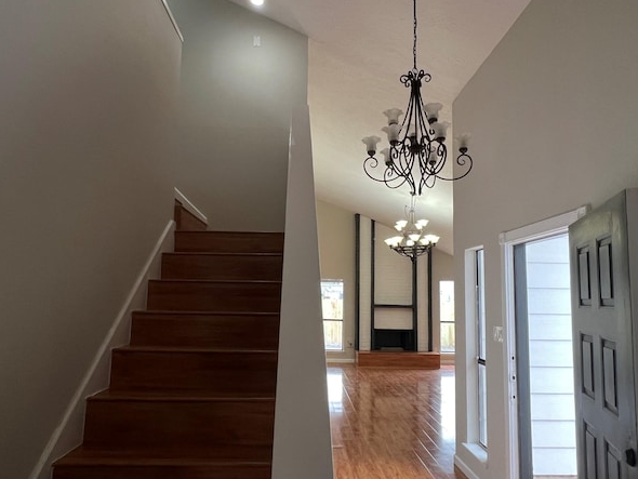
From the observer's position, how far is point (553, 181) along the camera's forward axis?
280 centimetres

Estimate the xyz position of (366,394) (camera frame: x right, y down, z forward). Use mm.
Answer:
(757, 2493, 7683)

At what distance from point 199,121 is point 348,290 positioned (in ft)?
23.9

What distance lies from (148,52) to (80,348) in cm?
166

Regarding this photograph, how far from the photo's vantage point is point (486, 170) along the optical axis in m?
3.79

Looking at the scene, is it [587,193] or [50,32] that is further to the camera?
[587,193]

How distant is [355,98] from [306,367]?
467cm

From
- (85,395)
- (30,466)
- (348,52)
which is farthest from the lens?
(348,52)

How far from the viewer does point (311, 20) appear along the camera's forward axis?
453 centimetres

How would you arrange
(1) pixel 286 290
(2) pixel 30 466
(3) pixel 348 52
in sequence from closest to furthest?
(1) pixel 286 290 → (2) pixel 30 466 → (3) pixel 348 52

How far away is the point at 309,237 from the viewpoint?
49.8 inches

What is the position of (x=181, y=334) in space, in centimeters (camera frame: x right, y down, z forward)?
(-71, 49, 247)

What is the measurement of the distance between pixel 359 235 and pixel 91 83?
9654 millimetres

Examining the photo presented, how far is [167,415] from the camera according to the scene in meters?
1.99

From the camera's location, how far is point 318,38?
483 centimetres

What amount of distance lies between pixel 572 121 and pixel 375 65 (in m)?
2.25

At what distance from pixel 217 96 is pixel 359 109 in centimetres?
160

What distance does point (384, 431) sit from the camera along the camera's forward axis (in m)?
5.46

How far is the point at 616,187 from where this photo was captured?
221 centimetres

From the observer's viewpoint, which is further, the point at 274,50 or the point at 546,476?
the point at 274,50

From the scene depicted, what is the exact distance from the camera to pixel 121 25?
7.57 feet

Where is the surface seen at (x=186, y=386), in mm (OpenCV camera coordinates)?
(-617, 685, 2218)

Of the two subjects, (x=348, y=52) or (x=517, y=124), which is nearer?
(x=517, y=124)
